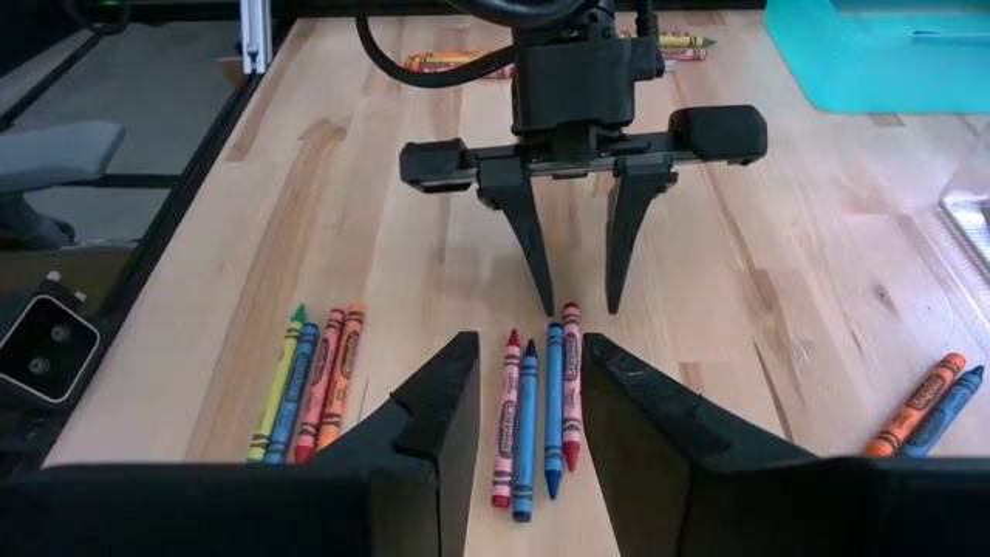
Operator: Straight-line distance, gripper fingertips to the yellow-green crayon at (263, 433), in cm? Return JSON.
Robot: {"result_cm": 18.9}
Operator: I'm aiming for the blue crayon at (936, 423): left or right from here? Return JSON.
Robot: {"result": "right"}
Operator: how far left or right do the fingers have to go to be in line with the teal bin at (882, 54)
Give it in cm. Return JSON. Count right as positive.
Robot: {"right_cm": 27.4}
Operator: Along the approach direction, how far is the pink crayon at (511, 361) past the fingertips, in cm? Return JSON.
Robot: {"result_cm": 13.5}
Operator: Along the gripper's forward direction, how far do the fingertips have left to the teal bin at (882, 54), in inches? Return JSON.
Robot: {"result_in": 11.7}
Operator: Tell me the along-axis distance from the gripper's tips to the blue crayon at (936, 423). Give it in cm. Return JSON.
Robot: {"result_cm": 10.0}
